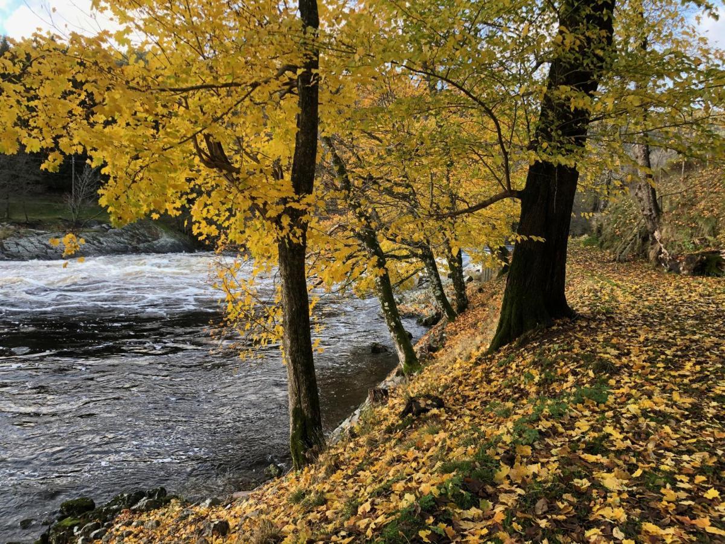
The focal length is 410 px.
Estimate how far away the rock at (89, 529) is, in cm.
622.7
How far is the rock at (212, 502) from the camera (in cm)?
655.1
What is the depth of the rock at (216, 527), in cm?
496.9
